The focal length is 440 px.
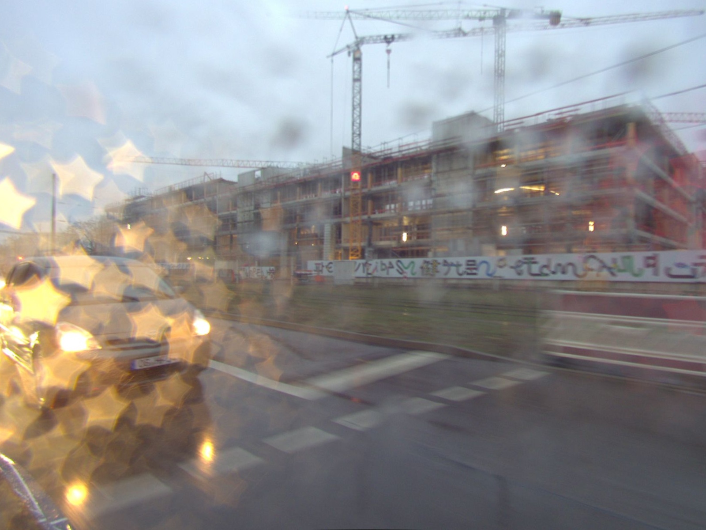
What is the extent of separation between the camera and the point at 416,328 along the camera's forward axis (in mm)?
9080

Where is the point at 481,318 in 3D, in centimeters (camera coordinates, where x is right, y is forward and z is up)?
(361, 1218, -144)

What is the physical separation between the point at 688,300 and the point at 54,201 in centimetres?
4769

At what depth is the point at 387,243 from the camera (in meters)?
59.4

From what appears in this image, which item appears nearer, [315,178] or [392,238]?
[392,238]

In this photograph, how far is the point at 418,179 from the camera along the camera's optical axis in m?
55.6

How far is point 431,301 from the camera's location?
20169 millimetres

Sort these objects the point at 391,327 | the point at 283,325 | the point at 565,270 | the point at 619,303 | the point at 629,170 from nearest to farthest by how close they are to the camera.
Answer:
1. the point at 619,303
2. the point at 391,327
3. the point at 283,325
4. the point at 565,270
5. the point at 629,170

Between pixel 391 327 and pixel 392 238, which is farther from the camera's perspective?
pixel 392 238

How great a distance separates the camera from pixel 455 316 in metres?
12.8

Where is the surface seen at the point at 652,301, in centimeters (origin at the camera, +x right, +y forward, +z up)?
(382, 545, -45)

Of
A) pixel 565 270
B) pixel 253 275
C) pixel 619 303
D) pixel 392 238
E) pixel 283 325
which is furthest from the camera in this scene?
pixel 253 275

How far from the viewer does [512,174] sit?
4718cm

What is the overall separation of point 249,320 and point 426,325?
4.64 meters

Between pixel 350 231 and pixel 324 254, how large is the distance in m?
9.11

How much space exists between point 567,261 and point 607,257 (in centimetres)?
298

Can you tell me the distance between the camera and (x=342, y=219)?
65442 mm

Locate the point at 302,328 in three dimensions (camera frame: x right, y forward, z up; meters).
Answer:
(-1.14, 9.98, -1.38)

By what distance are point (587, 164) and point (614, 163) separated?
2.43 meters

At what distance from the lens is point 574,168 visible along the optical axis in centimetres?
4387

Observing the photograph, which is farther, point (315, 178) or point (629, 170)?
point (315, 178)

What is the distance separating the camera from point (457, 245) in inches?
1714

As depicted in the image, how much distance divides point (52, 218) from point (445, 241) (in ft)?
131
